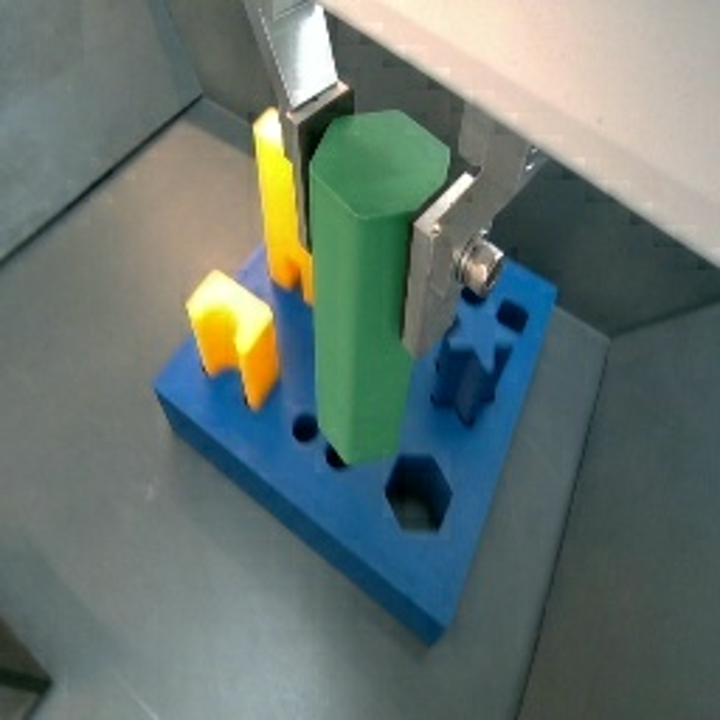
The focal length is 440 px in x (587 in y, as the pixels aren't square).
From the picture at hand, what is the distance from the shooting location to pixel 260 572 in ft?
0.996

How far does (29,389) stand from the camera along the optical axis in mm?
357

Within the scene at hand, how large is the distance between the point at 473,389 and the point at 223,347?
16.9cm

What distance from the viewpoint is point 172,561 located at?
11.98 inches

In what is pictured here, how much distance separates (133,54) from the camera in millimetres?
494

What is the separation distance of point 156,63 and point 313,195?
49.1 centimetres

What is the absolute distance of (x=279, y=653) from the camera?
11.11 inches

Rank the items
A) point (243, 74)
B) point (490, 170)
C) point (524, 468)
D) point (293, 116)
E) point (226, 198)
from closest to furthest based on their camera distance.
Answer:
point (490, 170), point (293, 116), point (524, 468), point (226, 198), point (243, 74)

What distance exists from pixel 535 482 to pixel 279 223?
24.4 cm

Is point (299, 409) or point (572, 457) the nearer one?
point (299, 409)

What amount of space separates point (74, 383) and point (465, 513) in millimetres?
320

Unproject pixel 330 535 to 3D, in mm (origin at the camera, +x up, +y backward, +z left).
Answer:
(-81, -269, 13)

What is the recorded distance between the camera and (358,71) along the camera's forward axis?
0.432m

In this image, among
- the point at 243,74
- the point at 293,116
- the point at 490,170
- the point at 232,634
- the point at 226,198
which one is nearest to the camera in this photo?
the point at 490,170

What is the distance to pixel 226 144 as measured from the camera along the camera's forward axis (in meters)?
0.505

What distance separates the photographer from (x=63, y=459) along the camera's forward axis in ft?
1.092

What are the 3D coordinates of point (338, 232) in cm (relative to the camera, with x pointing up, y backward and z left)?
(2.7, -12.5, 0.4)

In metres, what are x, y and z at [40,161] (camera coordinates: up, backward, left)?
(0.148, -0.434, 0.311)

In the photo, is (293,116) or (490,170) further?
(293,116)

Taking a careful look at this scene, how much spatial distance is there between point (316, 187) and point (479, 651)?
26.1cm

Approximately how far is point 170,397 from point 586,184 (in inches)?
13.74

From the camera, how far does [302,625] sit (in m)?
0.290
